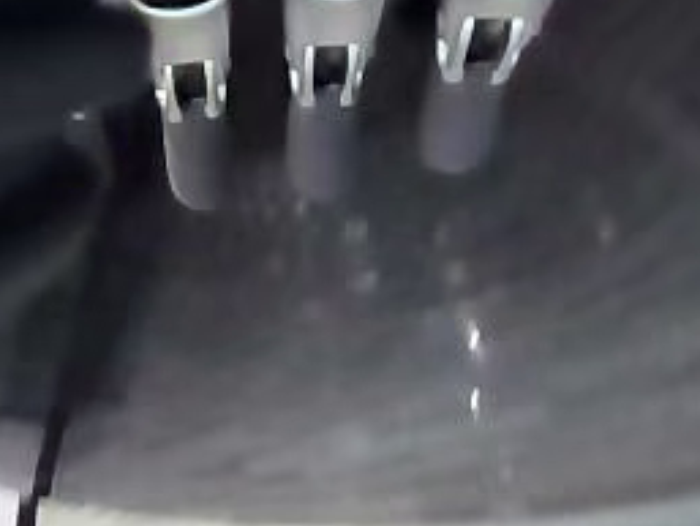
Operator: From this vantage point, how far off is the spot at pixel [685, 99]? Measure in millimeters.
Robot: The depth is 244 millimeters.
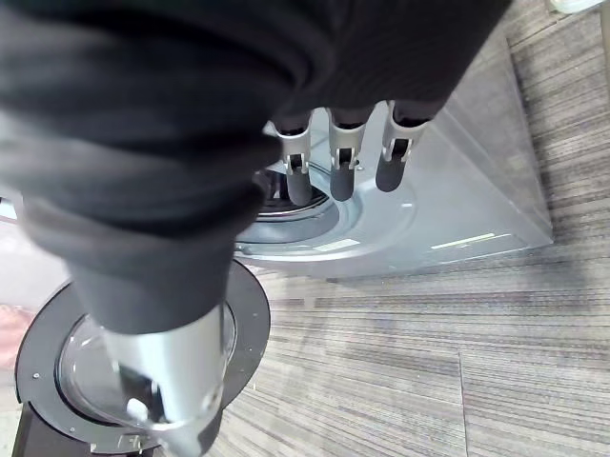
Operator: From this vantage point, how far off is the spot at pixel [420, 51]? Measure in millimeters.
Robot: The depth is 68 millimeters.
